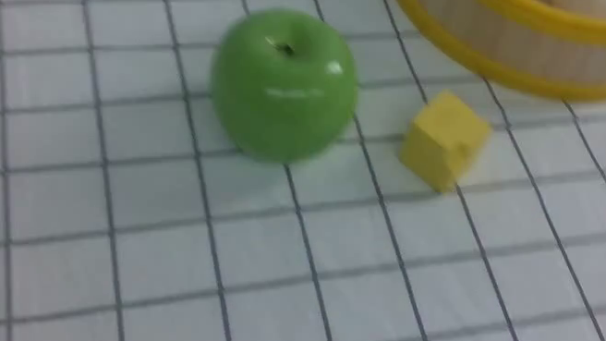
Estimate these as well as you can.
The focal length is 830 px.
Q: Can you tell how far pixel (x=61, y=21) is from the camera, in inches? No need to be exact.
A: Roughly 20 in from the viewpoint.
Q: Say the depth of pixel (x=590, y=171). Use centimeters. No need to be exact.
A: Roughly 52 cm from the viewpoint.
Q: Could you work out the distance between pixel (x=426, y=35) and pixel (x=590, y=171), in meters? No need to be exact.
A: They're about 0.14 m apart.
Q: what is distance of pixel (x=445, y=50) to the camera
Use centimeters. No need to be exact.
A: Around 55 cm.
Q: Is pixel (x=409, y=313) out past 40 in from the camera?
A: Nope.
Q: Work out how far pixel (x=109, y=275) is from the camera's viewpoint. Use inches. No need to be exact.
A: Around 17 in.
